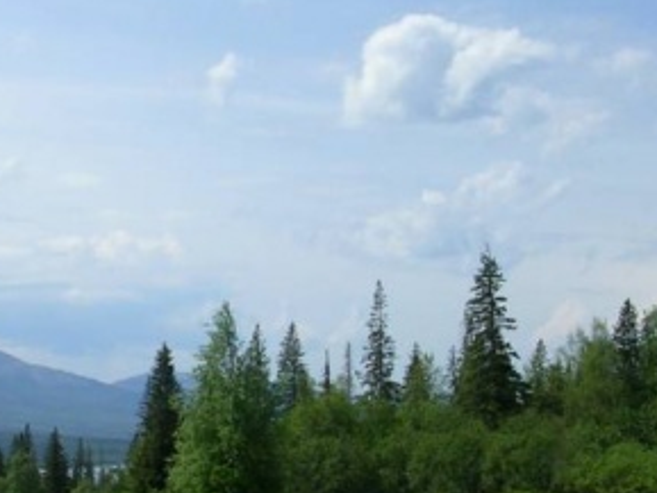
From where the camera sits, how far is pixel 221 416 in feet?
171

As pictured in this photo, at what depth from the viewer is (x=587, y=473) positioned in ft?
205

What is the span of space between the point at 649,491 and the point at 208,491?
28100mm

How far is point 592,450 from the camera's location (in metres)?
72.6

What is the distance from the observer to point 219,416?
52.2 metres

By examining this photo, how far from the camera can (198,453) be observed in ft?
169

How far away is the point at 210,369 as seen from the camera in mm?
53306

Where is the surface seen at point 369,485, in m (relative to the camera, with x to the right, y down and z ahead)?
(2.47, 14.84, 78.95)

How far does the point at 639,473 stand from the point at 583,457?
1176 centimetres

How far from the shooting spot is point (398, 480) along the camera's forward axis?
78409 millimetres

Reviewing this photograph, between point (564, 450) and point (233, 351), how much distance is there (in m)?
26.8

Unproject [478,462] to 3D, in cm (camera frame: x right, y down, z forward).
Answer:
(842, 1235, 7348)

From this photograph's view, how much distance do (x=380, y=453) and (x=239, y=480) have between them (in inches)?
1144

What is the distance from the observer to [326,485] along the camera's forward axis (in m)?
78.1

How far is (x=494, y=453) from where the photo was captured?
2853 inches

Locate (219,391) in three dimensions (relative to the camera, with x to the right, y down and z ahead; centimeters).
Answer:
(-456, 611, 5261)
